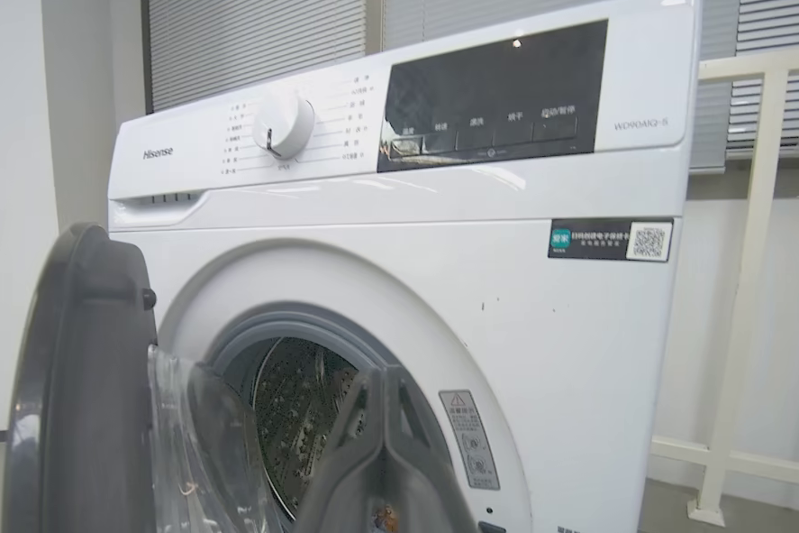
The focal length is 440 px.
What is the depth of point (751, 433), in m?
0.865
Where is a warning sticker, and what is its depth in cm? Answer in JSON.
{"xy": [457, 400], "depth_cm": 29.9}
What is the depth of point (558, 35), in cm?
23.5
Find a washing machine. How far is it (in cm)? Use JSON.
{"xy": [393, 217], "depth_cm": 28.5}
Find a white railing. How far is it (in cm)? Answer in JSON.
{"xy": [761, 64], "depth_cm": 66.9}
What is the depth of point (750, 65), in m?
0.674
